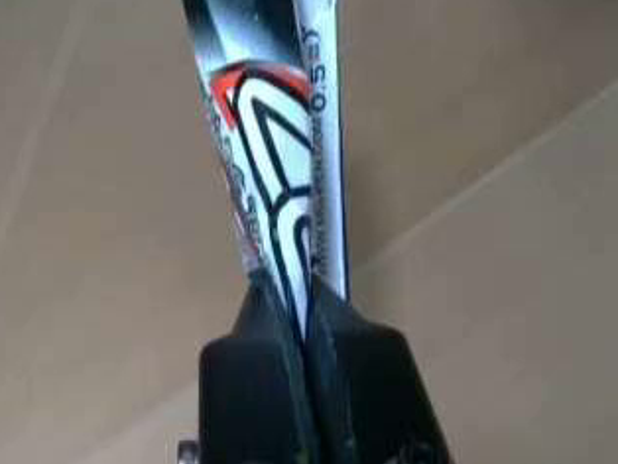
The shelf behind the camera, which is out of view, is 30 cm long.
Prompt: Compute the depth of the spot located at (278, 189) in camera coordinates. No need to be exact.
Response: 13cm.

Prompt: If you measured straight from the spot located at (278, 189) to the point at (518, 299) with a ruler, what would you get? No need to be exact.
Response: 17cm.

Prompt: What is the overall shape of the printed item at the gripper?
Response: It is long and narrow, like a strip or a slim packet.

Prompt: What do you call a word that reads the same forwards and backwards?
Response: It is called a palindrome.

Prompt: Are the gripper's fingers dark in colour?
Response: Yes, they are black.

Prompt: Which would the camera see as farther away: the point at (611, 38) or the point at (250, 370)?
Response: The point at (611, 38).

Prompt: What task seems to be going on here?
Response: A gripper seems to be holding or picking up a slim printed item.

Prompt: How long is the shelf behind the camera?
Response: The shelf is 30 cm long.

